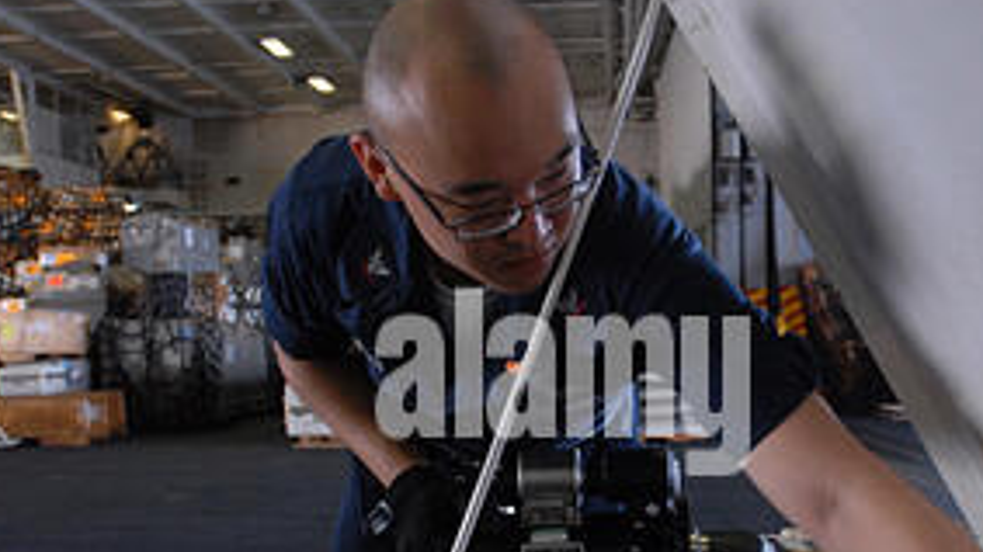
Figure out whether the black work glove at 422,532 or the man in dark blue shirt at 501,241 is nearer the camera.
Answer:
man in dark blue shirt
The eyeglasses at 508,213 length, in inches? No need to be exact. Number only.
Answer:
5
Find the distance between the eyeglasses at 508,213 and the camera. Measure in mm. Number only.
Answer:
921
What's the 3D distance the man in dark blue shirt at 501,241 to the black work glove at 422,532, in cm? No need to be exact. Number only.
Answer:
32
